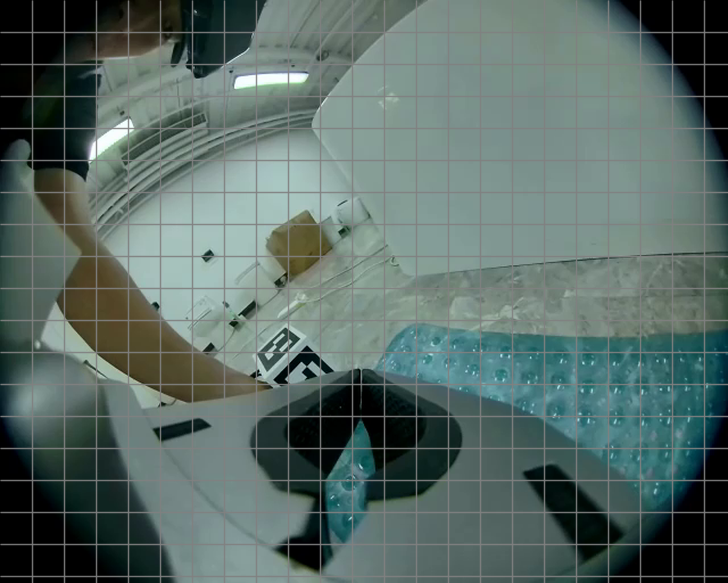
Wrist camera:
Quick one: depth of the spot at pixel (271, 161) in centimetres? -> 257
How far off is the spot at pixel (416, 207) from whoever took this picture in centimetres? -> 41
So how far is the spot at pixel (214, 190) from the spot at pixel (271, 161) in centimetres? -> 118
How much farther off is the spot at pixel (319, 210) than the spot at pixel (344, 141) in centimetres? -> 280
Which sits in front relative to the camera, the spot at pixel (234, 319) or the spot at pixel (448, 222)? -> spot at pixel (448, 222)
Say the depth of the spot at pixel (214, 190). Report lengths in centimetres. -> 206
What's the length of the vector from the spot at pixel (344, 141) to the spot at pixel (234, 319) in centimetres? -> 289
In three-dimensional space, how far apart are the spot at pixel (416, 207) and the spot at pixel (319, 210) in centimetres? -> 324
